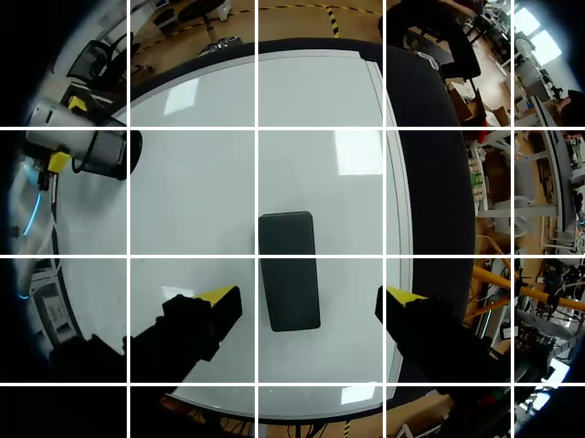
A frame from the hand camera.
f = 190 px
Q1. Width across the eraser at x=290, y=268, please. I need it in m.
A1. around 0.046m

